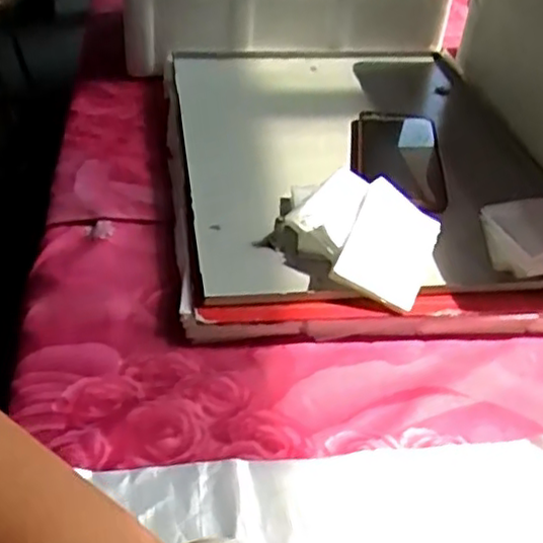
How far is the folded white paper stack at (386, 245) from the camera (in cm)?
54.9
